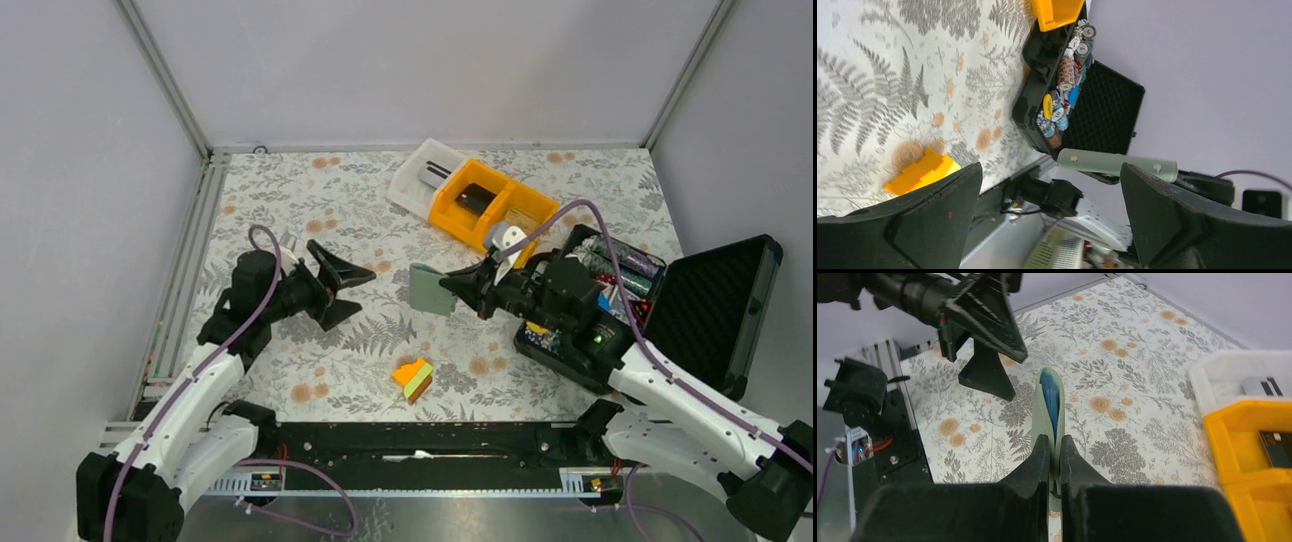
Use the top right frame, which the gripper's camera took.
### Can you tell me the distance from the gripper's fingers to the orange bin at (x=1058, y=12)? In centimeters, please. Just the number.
39.2

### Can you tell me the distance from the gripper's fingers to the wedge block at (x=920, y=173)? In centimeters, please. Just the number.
19.7

